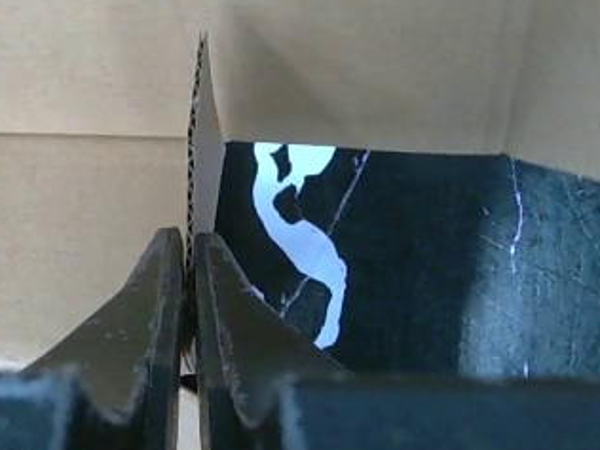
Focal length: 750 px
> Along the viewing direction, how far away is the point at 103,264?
Approx. 192 millimetres.
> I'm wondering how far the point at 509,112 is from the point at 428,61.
Approx. 28 millimetres.
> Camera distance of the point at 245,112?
Approx. 180 millimetres.
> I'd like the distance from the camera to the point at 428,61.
Approx. 156 millimetres.
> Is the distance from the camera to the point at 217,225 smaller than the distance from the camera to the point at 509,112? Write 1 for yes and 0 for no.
0
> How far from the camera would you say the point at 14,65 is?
Approx. 168 millimetres.
